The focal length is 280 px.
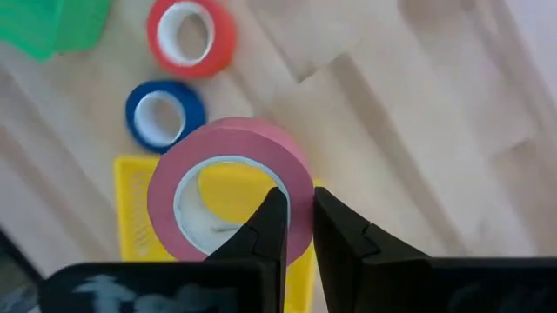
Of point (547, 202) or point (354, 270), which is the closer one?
point (354, 270)

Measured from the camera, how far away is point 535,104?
0.656ft

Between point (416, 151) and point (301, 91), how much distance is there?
0.102 meters

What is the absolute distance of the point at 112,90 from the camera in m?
0.251

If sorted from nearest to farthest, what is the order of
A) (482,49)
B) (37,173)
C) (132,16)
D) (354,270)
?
(354,270)
(482,49)
(132,16)
(37,173)

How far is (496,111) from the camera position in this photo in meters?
0.205

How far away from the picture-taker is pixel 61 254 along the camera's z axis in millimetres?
310

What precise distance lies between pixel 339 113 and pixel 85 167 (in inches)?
9.75

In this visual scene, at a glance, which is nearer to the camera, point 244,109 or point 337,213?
point 337,213

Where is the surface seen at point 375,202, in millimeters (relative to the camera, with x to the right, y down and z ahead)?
(82, 37, 237)

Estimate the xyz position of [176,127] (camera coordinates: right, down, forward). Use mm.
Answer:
(-89, -27, 249)

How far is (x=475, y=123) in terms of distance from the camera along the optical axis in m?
0.210

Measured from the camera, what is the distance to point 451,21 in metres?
0.196

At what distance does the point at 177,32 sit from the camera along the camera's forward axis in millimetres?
229

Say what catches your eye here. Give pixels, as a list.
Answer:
- pinkish-red tape roll (231, 188)
- yellow bin (130, 216)

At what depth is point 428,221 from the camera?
234 millimetres

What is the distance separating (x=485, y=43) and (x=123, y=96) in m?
0.290

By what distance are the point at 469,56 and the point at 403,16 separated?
5.5cm
